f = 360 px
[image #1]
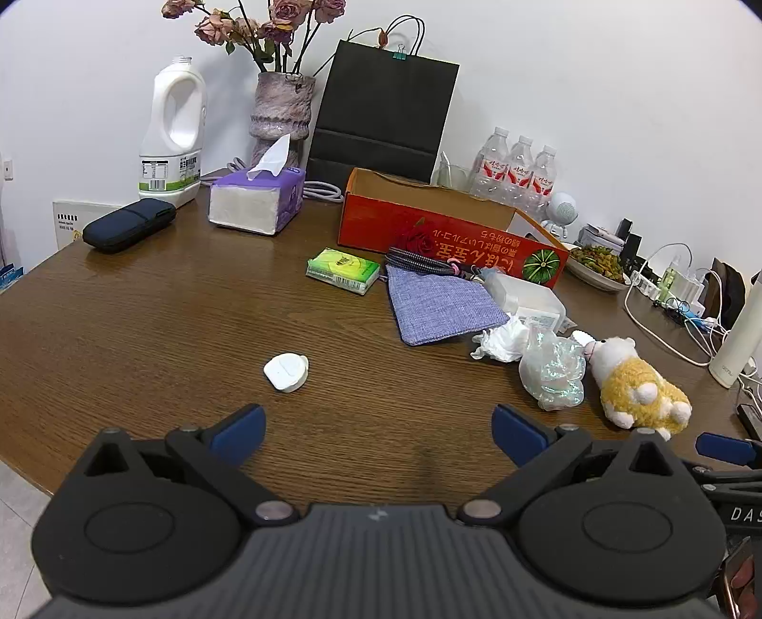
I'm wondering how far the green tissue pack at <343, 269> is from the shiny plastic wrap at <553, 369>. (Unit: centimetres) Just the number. 22.0
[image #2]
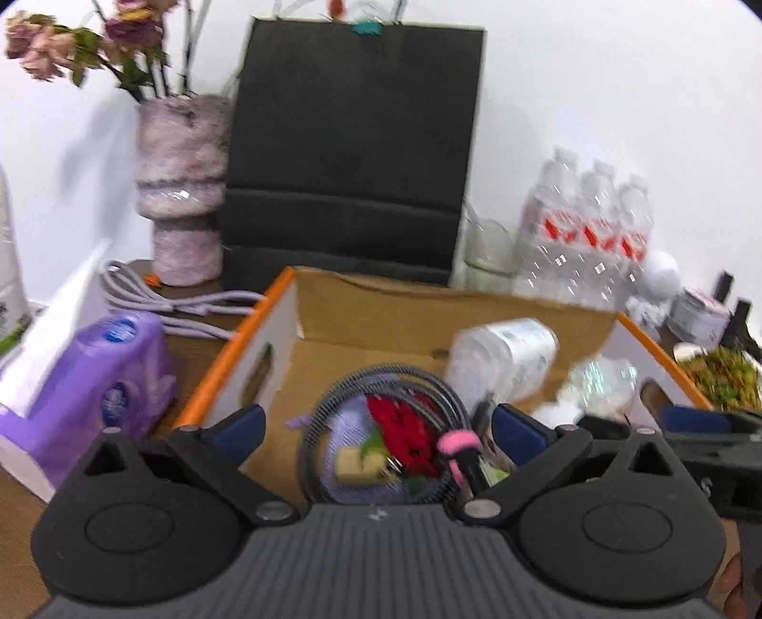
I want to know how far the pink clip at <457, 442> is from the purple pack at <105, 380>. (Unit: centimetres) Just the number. 18.9
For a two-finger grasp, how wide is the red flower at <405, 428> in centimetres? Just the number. 2.3
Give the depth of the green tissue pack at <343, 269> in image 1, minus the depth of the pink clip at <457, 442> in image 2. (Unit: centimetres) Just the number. 20.7
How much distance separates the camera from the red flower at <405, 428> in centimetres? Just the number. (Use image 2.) 16.3
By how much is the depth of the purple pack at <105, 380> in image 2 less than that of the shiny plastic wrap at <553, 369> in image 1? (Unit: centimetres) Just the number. 9.7
